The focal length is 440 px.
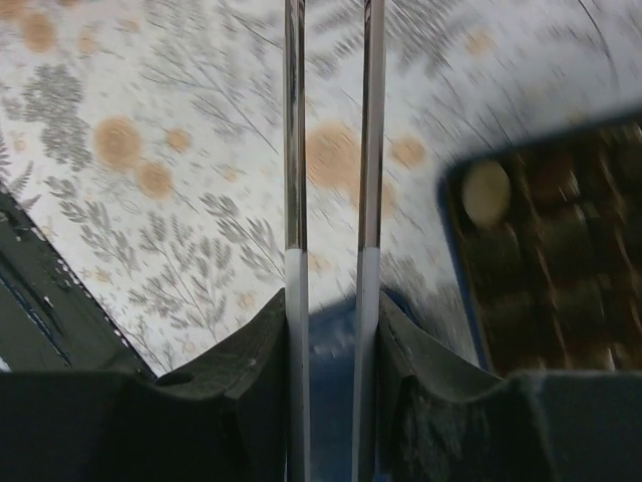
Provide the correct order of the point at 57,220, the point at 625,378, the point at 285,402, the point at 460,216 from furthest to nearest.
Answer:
the point at 57,220, the point at 460,216, the point at 285,402, the point at 625,378

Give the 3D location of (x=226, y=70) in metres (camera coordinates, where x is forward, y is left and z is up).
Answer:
(0.317, 0.068, 0.123)

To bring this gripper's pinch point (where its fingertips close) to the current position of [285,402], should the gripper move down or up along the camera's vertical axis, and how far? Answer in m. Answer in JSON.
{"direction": "down", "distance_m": 0.019}

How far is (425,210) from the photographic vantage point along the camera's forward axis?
301 millimetres

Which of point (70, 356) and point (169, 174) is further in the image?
point (70, 356)

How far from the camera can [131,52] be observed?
33.1cm

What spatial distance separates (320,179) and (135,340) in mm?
213

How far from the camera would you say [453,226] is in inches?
9.79

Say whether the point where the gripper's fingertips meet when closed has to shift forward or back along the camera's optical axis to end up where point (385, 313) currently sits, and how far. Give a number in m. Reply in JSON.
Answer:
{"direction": "back", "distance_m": 0.034}

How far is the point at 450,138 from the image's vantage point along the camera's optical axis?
28.9 centimetres

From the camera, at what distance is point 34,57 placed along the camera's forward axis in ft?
1.15

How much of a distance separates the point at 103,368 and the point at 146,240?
0.13 metres

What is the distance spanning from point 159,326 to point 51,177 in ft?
0.50

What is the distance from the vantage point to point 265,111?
0.32 meters

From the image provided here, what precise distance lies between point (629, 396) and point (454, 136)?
27.6 cm

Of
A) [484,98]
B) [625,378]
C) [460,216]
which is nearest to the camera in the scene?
[625,378]

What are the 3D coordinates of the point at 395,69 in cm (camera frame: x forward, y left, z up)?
(29.0, -5.0, 11.5)

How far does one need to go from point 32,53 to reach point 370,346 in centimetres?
38.3

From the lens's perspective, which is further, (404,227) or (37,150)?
(37,150)

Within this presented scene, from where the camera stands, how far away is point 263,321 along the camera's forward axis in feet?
0.36

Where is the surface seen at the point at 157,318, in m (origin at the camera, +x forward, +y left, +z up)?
(0.365, 0.136, -0.065)

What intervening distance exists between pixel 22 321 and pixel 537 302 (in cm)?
42.2

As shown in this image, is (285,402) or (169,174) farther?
(169,174)

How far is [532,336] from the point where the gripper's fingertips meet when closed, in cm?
16.5

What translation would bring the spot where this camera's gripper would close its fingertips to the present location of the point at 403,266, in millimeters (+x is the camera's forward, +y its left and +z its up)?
(162, -56, 2)

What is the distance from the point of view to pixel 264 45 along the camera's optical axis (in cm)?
30.7

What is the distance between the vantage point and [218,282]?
1.138 feet
